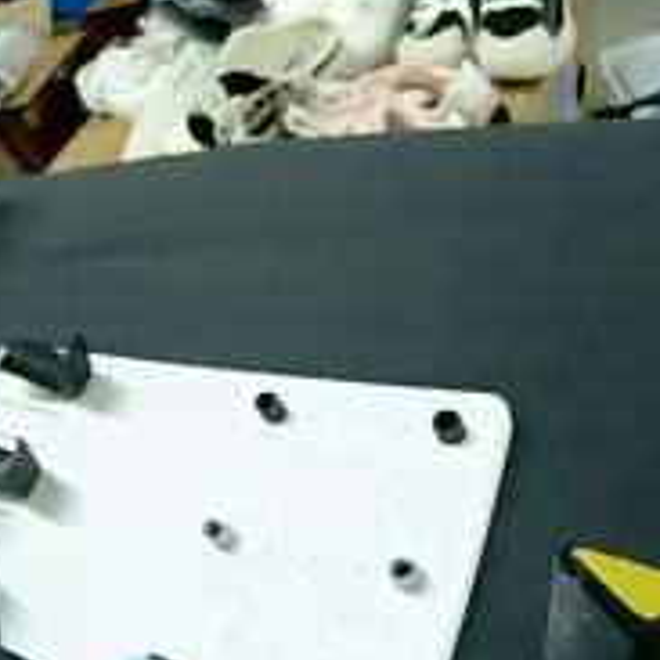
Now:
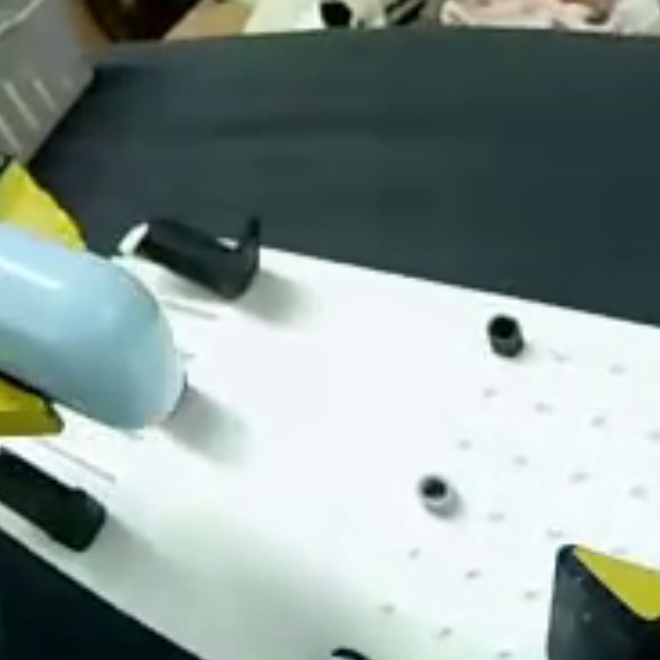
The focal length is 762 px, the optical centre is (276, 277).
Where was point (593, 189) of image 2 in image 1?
[358, 275]
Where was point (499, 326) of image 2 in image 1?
[263, 400]
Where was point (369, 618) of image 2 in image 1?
[175, 632]
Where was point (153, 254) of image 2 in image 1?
[12, 368]
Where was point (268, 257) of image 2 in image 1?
[98, 362]
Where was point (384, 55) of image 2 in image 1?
[207, 176]
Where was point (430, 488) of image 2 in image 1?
[213, 530]
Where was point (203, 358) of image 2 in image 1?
[50, 447]
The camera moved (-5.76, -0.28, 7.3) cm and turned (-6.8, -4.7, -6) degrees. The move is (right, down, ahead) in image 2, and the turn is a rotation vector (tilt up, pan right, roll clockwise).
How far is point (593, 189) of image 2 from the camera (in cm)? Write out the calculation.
Match in image 1: (358, 275)
Lens distortion: too large to triangulate
Estimated depth: about 29.2 cm
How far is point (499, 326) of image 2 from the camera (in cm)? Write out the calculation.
Match in image 1: (263, 400)
Lens distortion: too large to triangulate
Estimated depth: about 25.1 cm
